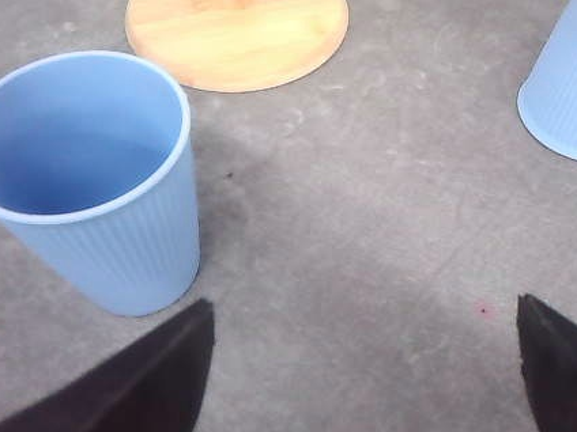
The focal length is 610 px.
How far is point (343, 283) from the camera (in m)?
0.315
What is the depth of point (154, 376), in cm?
9.4
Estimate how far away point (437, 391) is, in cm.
28.5
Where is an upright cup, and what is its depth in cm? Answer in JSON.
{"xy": [83, 174], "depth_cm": 28.9}
